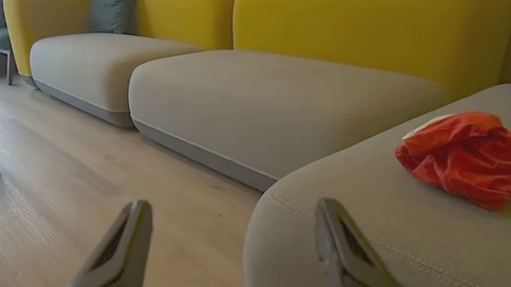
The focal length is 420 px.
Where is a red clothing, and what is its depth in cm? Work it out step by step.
Location: (457, 154)
Edge pixels: (451, 193), (486, 113)
Size in pixels = sqrt((486 - 451)**2 + (193 - 113)**2) = 87 px
Physical size ~ 10.9 cm
Depth = focal length * physical size / size in pixels = 420 * 10.9 / 87 = 52.6 cm
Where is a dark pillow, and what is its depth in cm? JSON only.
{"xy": [112, 11], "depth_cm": 252.1}
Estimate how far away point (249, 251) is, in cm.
70.9
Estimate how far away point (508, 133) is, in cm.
51.3
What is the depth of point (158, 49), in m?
1.930
